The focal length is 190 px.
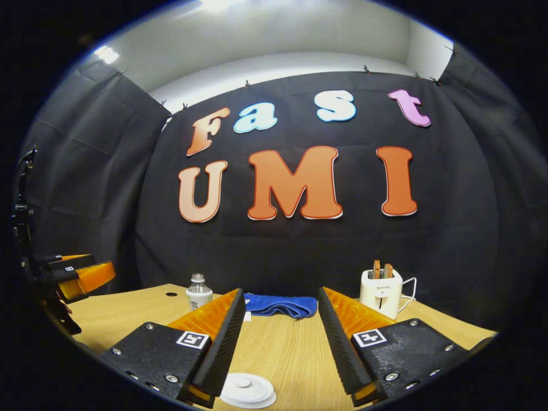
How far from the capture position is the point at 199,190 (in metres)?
0.818

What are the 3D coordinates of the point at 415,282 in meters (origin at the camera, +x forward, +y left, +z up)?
(0.467, -0.532, -0.324)

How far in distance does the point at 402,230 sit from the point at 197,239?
2.791 feet

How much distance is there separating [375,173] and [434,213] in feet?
0.970

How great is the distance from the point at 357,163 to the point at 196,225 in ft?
2.477

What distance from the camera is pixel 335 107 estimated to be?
73.2 cm

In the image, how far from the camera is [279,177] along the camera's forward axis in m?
0.726

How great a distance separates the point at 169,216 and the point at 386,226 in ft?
3.256

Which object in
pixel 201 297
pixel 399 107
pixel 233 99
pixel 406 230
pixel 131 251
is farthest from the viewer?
pixel 233 99

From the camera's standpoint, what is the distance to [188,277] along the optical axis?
752 mm

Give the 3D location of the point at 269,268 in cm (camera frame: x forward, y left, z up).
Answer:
(67.0, 1.8, -27.5)

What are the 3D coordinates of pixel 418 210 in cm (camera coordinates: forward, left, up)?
(50.9, -52.3, -1.5)

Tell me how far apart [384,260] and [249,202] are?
0.586m

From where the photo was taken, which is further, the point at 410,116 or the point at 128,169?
the point at 128,169

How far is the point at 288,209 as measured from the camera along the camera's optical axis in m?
0.686

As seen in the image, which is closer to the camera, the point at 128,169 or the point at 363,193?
the point at 363,193

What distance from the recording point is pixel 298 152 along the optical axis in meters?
0.728

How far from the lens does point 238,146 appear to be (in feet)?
2.719

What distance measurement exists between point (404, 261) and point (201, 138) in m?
1.192

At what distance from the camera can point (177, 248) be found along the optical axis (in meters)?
0.795

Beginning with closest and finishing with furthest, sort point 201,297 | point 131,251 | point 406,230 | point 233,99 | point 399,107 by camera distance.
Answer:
point 201,297 → point 406,230 → point 399,107 → point 131,251 → point 233,99

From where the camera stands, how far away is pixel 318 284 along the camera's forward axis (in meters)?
0.610

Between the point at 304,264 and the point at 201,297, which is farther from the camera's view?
the point at 304,264
